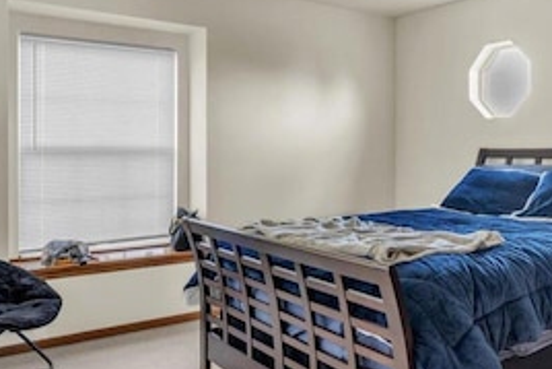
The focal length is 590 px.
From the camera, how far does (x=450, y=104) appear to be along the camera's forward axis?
4741 millimetres

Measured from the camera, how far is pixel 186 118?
466 cm

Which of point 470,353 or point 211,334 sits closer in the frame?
point 470,353

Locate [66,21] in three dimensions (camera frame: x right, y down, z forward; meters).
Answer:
(-1.35, -1.10, 4.17)

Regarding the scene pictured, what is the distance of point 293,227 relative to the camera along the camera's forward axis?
2945 millimetres

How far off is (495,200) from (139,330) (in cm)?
251

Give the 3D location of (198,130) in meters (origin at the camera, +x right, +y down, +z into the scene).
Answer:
(-0.54, -0.41, 4.54)

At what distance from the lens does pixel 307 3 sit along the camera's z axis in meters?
4.82

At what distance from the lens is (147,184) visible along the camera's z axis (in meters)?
4.57

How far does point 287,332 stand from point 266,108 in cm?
250

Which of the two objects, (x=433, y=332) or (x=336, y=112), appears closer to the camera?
(x=433, y=332)

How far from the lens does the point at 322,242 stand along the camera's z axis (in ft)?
7.77

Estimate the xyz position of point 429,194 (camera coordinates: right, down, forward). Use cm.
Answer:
(135, 9, 499)

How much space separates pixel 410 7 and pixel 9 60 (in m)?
3.03

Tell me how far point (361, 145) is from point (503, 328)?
3257 millimetres

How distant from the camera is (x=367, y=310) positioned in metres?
2.01

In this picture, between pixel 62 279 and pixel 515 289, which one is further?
pixel 62 279

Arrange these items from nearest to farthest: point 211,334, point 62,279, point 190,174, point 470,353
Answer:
point 470,353, point 211,334, point 62,279, point 190,174

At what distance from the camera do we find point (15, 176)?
13.3ft

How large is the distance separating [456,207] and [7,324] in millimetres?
2572

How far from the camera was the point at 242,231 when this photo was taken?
2.68m

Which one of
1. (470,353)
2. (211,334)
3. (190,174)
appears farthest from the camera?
(190,174)

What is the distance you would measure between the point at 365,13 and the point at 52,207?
294cm
